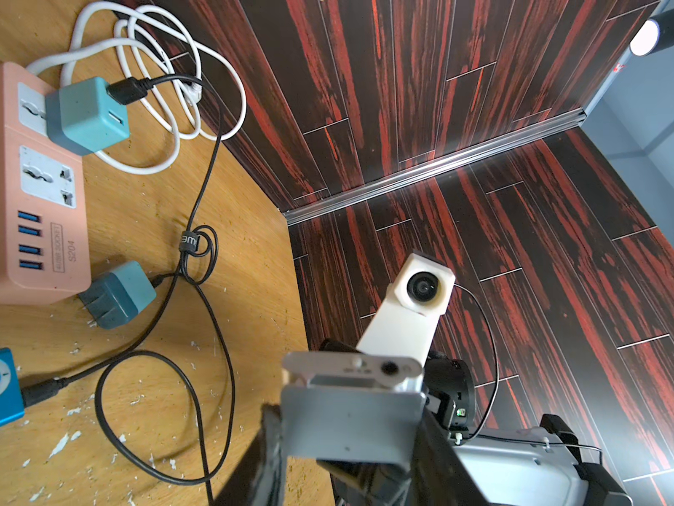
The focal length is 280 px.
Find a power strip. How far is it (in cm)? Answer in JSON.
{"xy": [26, 250], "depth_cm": 18.0}
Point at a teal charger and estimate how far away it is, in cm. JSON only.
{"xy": [87, 120], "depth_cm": 21.0}
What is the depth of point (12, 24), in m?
0.24
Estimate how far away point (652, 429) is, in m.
0.59
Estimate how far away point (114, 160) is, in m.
0.30
